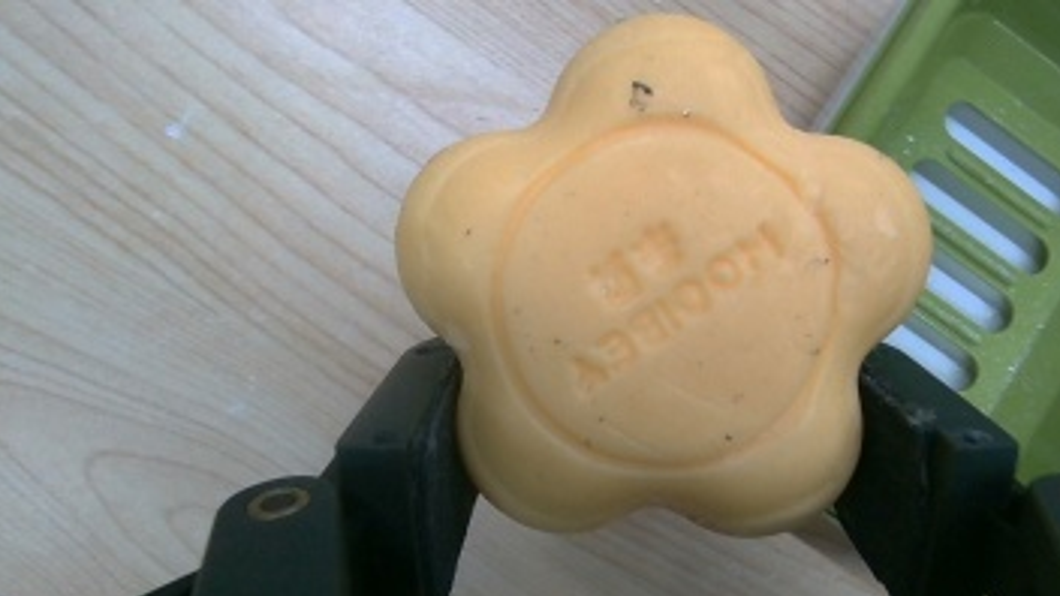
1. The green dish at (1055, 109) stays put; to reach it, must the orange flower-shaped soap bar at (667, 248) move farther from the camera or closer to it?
farther
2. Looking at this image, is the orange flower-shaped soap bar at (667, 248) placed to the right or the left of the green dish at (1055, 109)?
left
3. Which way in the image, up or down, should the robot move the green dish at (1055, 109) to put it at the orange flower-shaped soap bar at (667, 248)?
down
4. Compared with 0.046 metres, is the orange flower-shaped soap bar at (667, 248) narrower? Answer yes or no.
no
